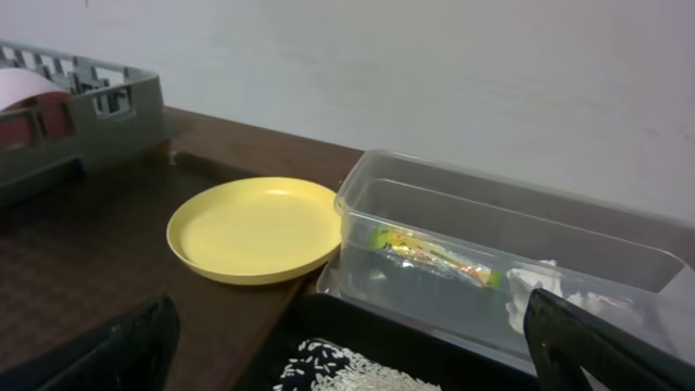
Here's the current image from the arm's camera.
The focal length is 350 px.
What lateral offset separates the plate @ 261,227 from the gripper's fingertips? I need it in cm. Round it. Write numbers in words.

Left nine centimetres

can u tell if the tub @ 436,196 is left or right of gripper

Right

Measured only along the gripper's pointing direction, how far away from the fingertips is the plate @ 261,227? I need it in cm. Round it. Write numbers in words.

Twenty-seven centimetres

